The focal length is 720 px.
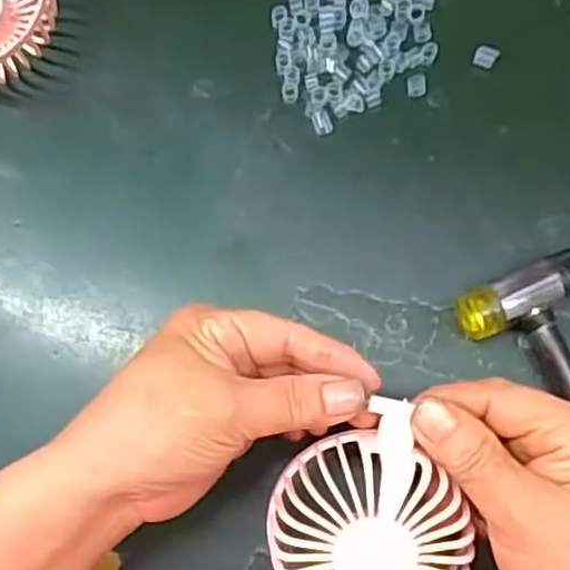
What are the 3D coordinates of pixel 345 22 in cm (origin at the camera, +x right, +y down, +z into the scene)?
(3.0, -13.6, 41.5)

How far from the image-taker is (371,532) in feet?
0.946

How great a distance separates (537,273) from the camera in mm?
364

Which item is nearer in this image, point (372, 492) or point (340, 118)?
point (372, 492)

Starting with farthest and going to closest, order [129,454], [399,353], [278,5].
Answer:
[278,5] > [399,353] > [129,454]

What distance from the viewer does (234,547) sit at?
365 mm

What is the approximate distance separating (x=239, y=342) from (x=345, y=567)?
0.340 feet

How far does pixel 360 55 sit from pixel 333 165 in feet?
0.195

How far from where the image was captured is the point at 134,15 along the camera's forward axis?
0.424 metres

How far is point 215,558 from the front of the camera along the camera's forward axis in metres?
0.364

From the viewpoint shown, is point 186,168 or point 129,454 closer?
point 129,454

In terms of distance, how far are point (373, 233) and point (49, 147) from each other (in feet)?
0.609

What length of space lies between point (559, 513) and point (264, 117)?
252 mm

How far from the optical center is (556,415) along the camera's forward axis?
284mm

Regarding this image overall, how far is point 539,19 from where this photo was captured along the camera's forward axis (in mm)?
411

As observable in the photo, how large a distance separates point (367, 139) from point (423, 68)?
0.151ft

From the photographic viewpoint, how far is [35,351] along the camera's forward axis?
392mm

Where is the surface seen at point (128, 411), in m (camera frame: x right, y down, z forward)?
(-0.062, 0.050, 0.277)

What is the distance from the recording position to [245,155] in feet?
1.327

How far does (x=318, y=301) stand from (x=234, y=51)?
14.6cm

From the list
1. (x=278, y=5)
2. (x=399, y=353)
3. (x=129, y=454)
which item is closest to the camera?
(x=129, y=454)

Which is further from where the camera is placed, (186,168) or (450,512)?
(186,168)

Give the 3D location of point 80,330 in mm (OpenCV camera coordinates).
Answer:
(-113, 25, 391)
